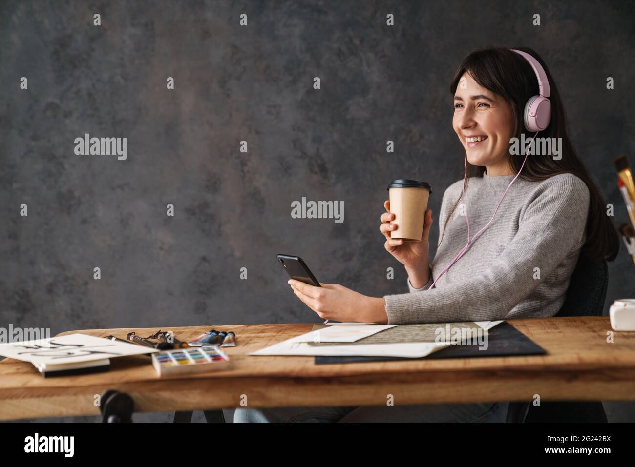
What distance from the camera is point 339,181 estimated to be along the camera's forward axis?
8.50 feet

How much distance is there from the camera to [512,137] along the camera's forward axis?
158 centimetres

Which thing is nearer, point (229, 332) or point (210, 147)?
point (229, 332)

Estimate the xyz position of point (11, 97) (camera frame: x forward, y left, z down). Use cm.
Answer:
(262, 154, -68)

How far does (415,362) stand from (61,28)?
2.56 metres

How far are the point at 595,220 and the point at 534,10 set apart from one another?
157 cm

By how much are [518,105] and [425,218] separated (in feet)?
1.43

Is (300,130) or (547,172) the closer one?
(547,172)

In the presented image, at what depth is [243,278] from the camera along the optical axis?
261 cm

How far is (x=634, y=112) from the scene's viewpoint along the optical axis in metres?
2.51

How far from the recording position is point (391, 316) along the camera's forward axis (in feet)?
3.90

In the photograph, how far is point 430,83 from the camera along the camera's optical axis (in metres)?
2.55

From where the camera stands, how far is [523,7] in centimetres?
251

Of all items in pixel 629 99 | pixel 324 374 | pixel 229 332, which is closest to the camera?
pixel 324 374

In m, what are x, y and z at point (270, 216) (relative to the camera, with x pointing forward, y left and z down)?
(2.60, 0.23, -0.09)

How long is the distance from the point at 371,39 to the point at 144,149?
4.10 ft

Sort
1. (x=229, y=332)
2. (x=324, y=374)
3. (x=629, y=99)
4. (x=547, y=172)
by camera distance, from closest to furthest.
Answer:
(x=324, y=374), (x=229, y=332), (x=547, y=172), (x=629, y=99)

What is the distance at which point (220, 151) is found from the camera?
2.60 m

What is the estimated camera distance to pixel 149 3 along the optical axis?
8.48 feet

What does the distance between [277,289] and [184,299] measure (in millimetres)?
477

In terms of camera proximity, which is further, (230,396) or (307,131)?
(307,131)

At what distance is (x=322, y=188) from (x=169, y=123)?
82cm

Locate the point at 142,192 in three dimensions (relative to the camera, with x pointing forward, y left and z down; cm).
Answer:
(262, 87, -20)
